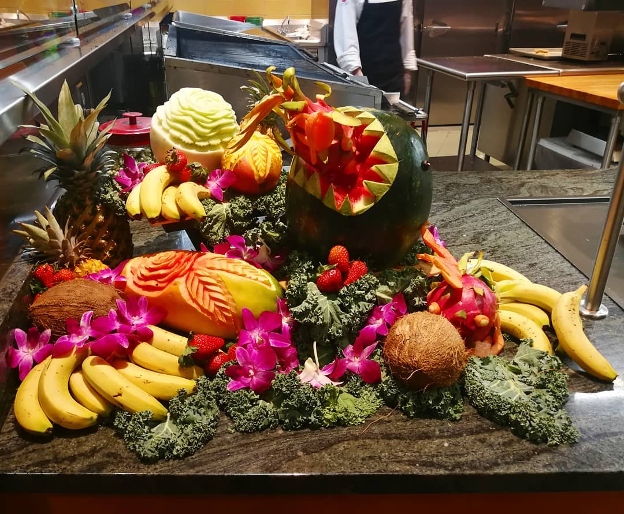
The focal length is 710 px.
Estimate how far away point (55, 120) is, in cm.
113.5
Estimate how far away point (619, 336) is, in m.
1.191
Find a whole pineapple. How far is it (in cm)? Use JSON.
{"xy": [81, 175], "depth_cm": 118.9}
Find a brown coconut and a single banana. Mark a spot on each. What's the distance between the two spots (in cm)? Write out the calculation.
Brown coconut: pixel (71, 303), depth ≈ 105.6 cm
Single banana: pixel (578, 337), depth ≈ 110.3 cm
Offset across the image ≈ 77.6 cm
Depth offset = 110.3 - 105.6 = 4.7 cm
Distance = √(offset across the image² + depth offset²) = √(77.6² + 4.7²) = 77.7 cm
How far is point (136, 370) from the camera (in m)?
1.012
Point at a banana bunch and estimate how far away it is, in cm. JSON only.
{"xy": [103, 384], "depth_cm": 97.6}
